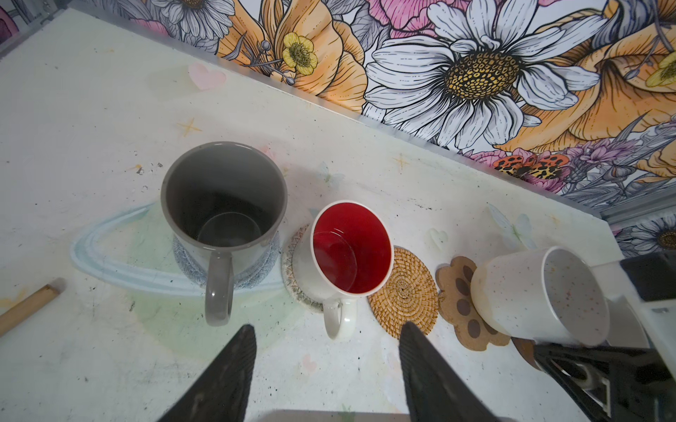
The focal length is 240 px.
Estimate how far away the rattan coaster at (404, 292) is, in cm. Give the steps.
Actual span: about 10.4 cm
Opposite edges: (389, 334), (425, 266)
Apparent span = sqrt((425 - 389)^2 + (334 - 266)^2) = 77 px
Distance = focal length * actual span / apparent span = 240 * 10.4 / 77 = 32.4 cm
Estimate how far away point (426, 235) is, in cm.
36.7
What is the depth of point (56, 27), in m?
0.307
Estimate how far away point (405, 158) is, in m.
0.428
